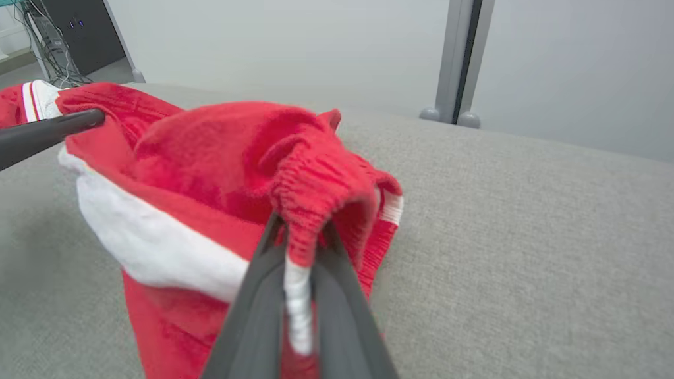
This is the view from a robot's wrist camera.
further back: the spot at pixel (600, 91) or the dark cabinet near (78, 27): The dark cabinet near (78, 27)
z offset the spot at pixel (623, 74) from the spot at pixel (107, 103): 270 mm
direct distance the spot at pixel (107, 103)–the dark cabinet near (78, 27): 2124 mm
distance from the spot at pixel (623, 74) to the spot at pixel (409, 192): 459 mm
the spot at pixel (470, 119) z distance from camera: 620 mm
